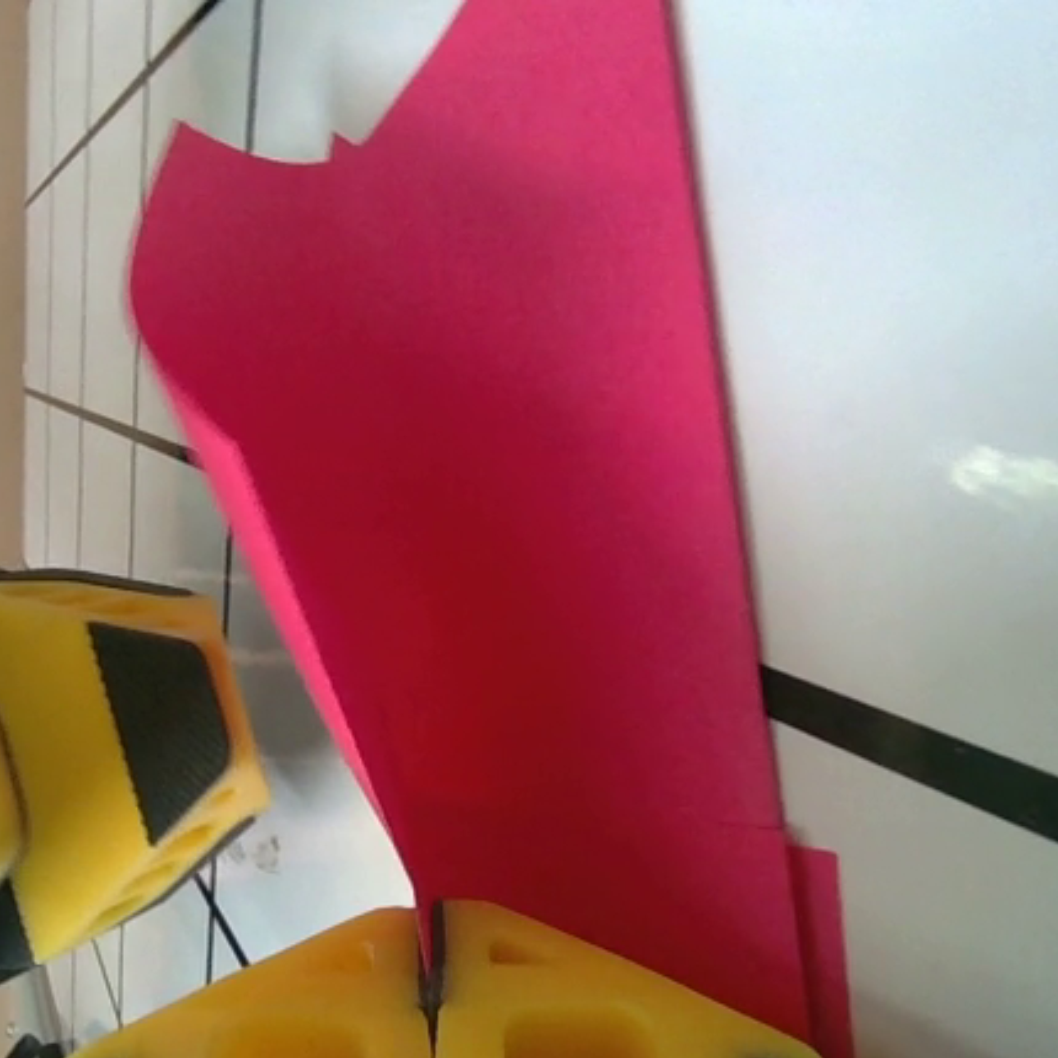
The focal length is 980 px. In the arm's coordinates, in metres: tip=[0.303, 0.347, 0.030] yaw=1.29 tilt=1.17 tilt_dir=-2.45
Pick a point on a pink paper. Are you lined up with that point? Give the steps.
Pink paper: at (431, 343)
Where the gripper would land, going straight down: (585, 934)
Offset right in the picture ~ -0.014 m
Offset up in the picture ~ 0.067 m
Picture right, in the arm's axes = (cos(yaw), sin(yaw)) = (cos(1.29), sin(1.29)) = (0.277, 0.961)
Picture up, in the arm's axes = (-sin(yaw), cos(yaw)) = (-0.961, 0.277)
Move = offset right * picture right + offset up * picture up = -0.014 * (0.277, 0.961) + 0.067 * (-0.961, 0.277) = (-0.068, 0.005) m
Target = tip + move = (0.303, 0.347) + (-0.068, 0.005) = (0.235, 0.352) m
Distance to move = sqrt((-0.068)**2 + 0.005**2) = 0.068 m
Lined up (within 0.02 m)? 0.068 >= 0.02, so no
